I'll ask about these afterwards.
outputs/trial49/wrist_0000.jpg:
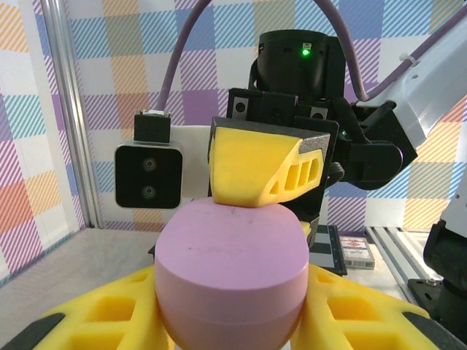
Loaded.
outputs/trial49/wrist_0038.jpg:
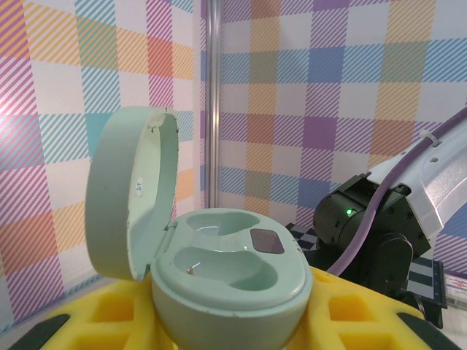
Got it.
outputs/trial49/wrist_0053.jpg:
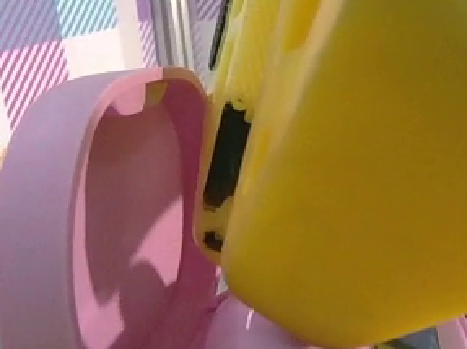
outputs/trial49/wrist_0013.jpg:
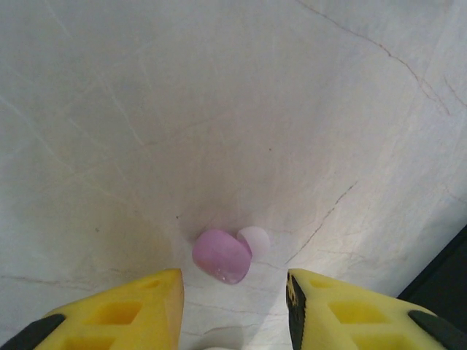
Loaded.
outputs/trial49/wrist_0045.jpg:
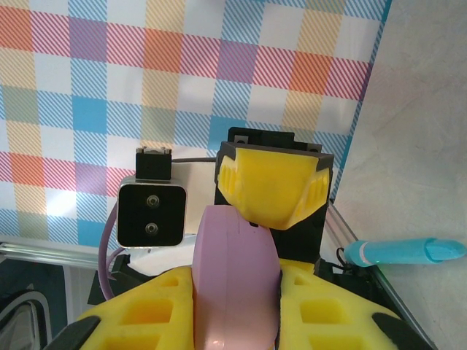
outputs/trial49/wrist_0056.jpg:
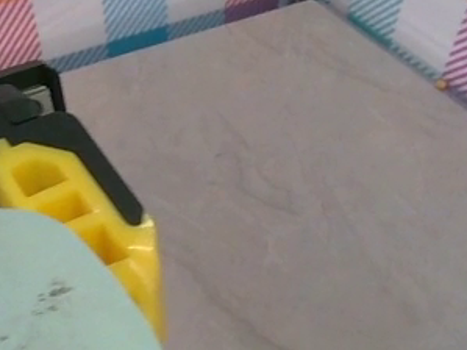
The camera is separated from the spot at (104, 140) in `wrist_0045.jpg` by 74 centimeters.
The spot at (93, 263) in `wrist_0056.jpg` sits 10 centimeters from the camera.
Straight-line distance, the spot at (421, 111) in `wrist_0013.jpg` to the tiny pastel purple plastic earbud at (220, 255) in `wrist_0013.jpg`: 10 centimeters.
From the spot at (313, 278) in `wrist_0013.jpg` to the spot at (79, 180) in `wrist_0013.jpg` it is 7 centimeters.
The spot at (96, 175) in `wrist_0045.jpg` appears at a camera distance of 78 centimeters.
